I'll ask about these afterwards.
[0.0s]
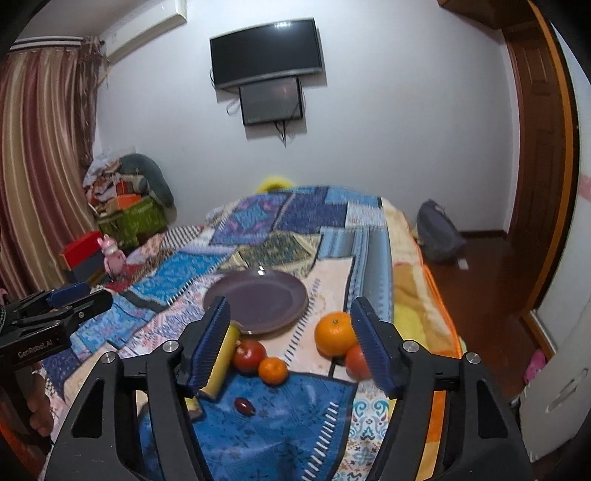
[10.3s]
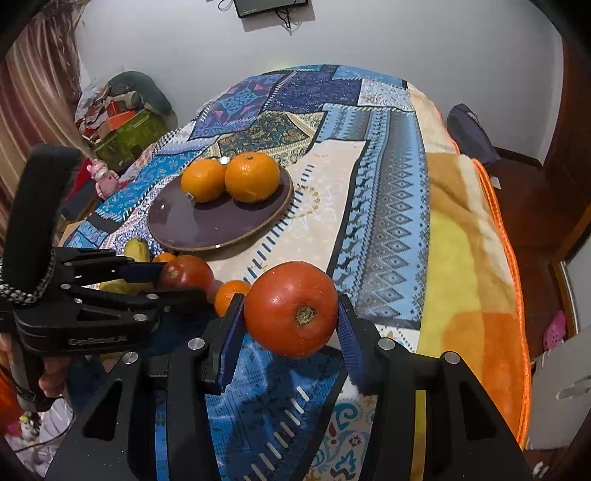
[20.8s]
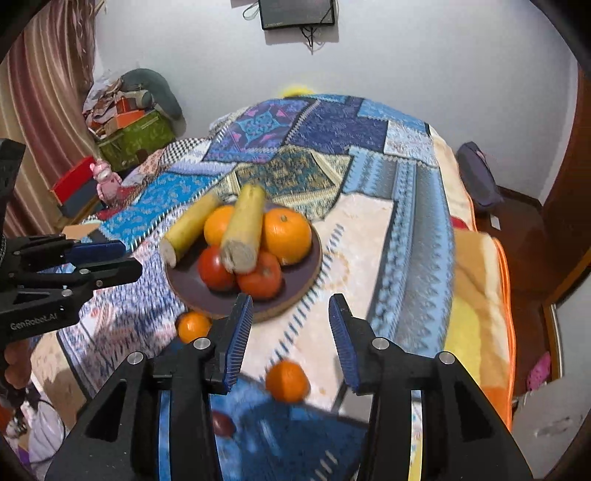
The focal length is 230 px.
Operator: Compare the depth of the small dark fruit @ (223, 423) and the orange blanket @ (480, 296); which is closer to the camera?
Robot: The small dark fruit.
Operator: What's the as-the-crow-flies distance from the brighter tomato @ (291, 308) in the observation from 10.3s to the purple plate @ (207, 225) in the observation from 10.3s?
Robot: 20.2 cm.
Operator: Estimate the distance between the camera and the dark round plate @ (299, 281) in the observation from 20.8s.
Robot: 24.7 cm.
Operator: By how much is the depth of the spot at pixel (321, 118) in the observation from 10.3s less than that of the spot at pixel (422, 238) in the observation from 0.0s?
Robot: 106.5 cm.
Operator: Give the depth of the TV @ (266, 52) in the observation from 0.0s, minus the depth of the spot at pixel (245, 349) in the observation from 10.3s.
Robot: 91.0 cm.
